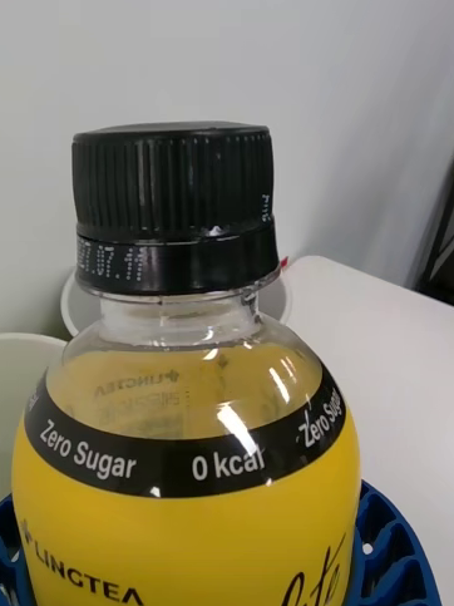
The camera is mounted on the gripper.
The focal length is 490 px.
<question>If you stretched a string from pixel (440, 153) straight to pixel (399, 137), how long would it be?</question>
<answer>41.6 centimeters</answer>
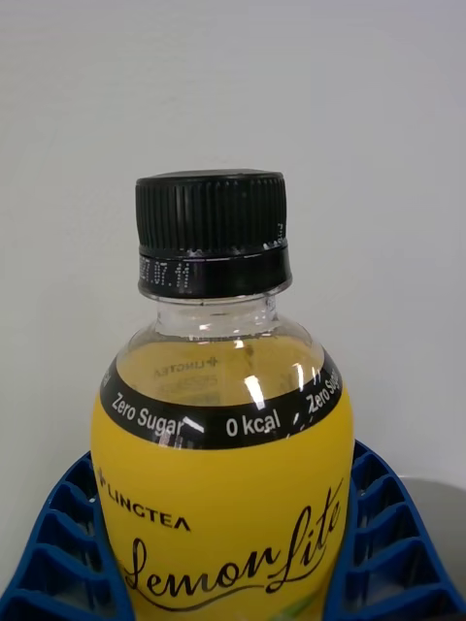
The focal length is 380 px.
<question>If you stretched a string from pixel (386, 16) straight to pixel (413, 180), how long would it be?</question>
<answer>12.0 centimeters</answer>
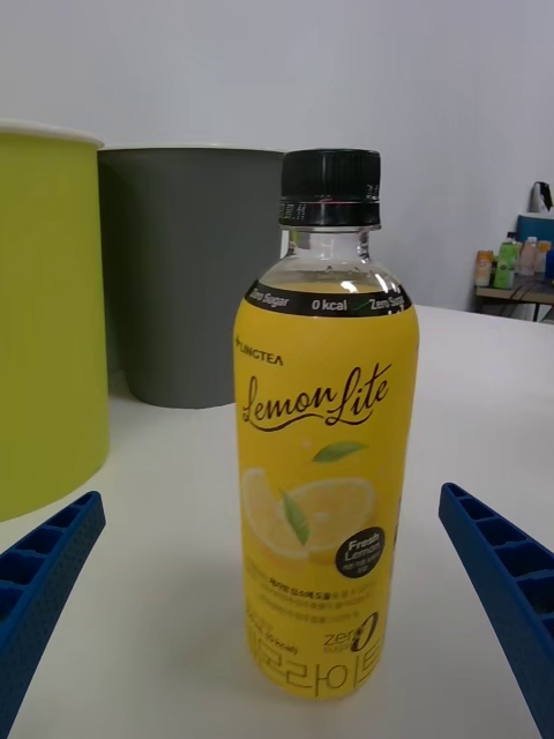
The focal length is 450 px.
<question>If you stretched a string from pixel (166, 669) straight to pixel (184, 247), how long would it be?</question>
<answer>28.9 centimeters</answer>
